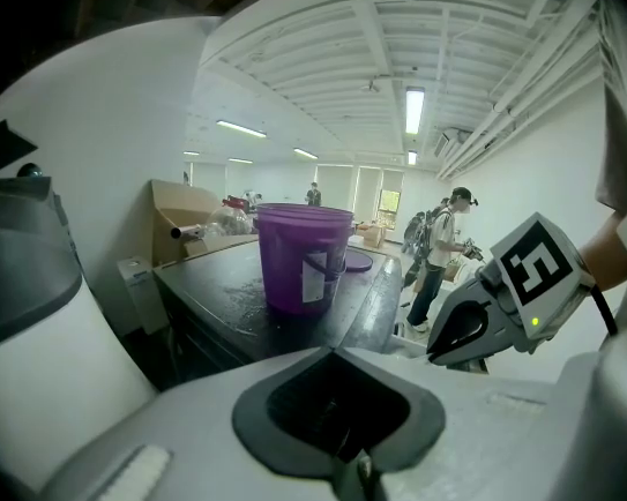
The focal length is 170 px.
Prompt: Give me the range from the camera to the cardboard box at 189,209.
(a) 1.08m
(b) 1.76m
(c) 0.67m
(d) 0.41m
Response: a

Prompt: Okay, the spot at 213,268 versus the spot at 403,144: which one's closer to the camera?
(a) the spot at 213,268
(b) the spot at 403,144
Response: a

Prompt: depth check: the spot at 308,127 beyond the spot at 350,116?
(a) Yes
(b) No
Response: a

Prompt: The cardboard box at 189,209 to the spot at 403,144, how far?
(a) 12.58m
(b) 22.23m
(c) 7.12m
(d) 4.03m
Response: d

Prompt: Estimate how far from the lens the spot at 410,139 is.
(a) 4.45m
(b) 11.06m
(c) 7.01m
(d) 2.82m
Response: d

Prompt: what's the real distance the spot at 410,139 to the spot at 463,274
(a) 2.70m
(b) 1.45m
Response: a

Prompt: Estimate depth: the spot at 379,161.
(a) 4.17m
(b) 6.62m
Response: a

